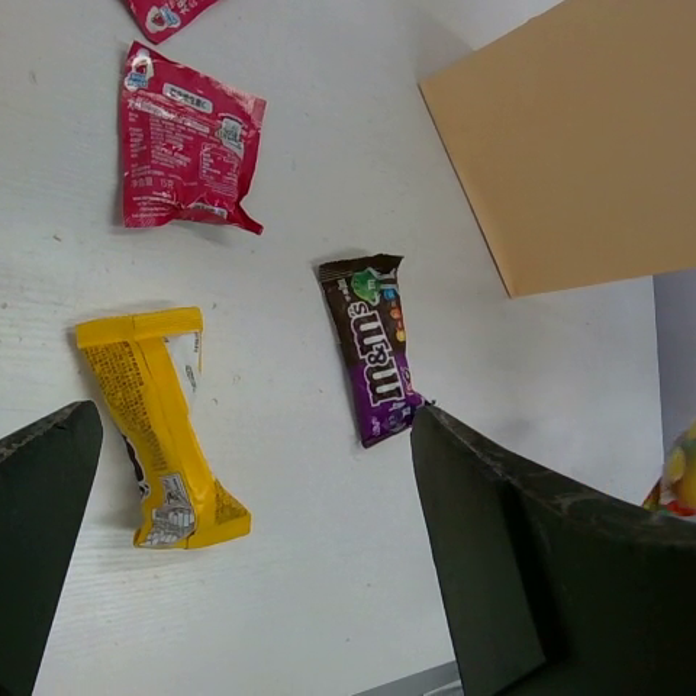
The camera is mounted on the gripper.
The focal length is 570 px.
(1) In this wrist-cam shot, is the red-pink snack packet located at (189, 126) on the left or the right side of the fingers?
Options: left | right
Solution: left
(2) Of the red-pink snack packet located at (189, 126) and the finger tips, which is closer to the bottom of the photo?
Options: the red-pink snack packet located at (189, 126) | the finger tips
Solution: the finger tips
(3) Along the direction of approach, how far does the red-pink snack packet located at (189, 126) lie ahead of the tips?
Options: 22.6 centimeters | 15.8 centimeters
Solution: 22.6 centimeters
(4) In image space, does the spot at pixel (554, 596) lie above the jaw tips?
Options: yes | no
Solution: no
